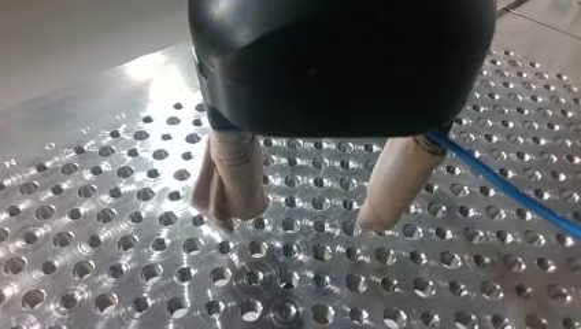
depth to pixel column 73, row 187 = 20.4 cm
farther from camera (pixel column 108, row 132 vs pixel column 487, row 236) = pixel column 108, row 132
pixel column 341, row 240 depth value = 18.9 cm
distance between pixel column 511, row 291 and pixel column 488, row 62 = 18.9 cm
